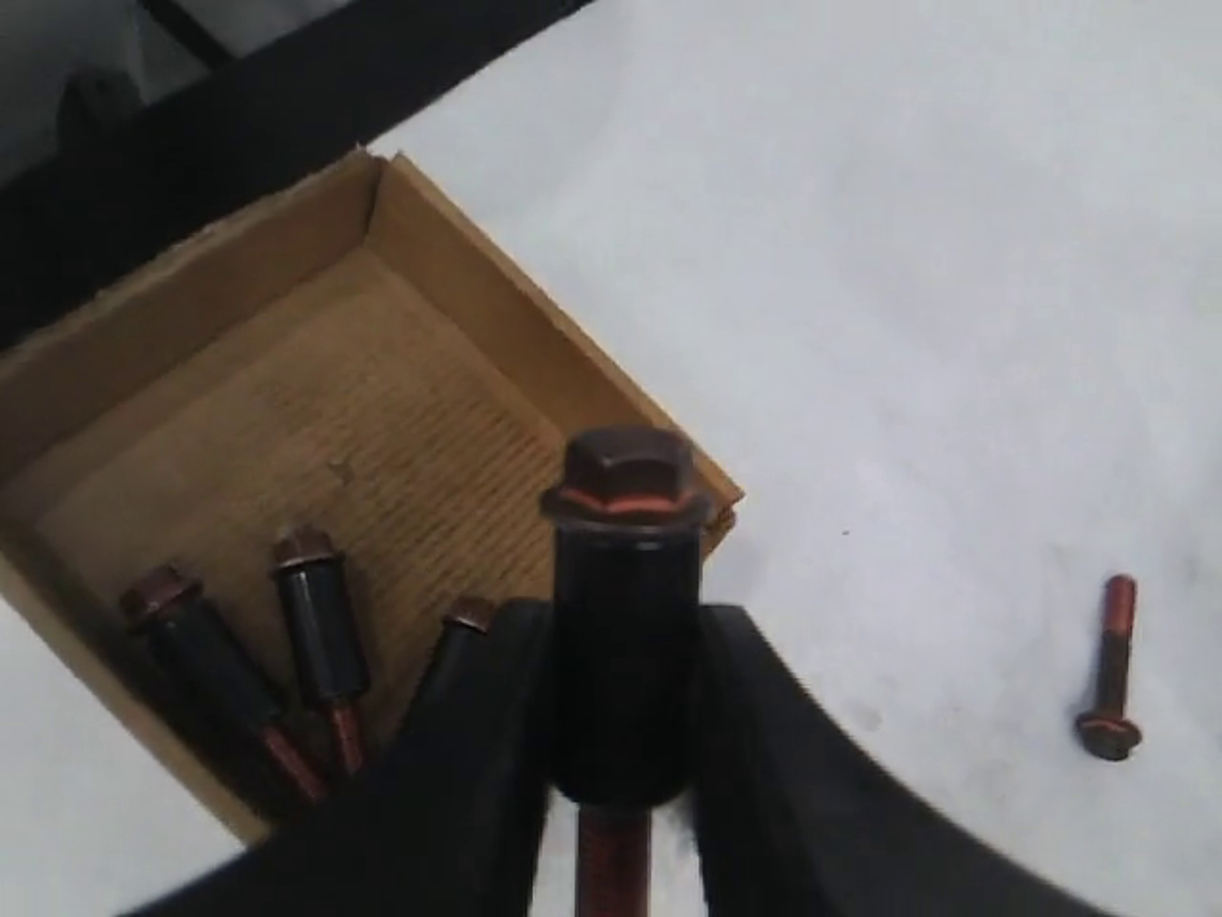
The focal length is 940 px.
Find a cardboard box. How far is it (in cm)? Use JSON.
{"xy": [337, 362], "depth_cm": 30.3}
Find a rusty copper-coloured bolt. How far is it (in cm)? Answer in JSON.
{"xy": [1110, 736], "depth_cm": 33.2}
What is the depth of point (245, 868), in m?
0.062
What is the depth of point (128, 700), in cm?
21.3
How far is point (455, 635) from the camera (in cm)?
26.7
